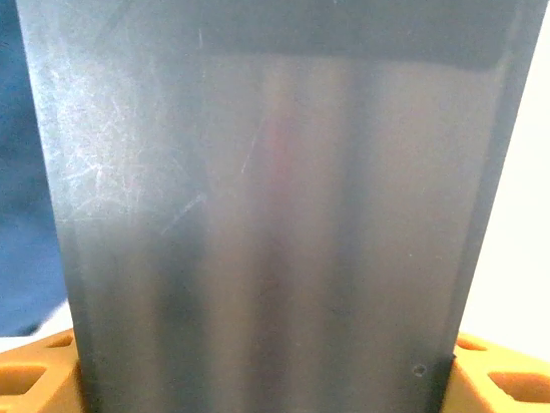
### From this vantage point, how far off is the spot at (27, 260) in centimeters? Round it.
15

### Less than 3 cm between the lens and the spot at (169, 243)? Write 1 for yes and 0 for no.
0

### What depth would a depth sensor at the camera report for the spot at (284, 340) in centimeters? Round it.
7

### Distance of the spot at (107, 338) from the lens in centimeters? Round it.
6

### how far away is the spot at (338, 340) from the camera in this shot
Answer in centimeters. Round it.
7

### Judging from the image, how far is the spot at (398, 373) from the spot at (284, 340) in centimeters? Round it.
2

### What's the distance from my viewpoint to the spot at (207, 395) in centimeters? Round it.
7

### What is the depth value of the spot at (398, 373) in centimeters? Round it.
7

